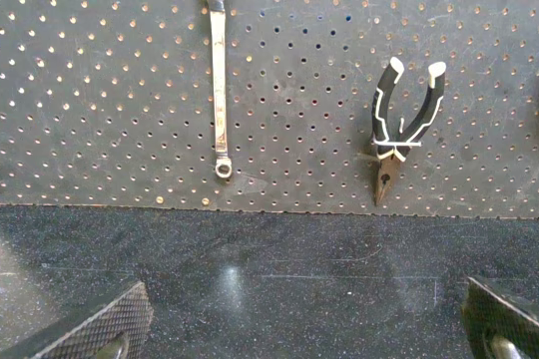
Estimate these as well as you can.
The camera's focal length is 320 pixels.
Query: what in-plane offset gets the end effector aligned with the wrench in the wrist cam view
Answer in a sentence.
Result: It needs 8.8 centimetres left and 7.0 centimetres up.
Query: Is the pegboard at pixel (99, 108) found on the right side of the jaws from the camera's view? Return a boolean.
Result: false
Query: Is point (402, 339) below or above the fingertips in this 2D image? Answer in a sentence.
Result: Point (402, 339) appears below the fingertips in the 2D image.
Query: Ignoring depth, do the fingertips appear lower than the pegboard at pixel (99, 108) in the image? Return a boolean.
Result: True.
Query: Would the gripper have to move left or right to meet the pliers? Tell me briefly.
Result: Right, judging by the image.
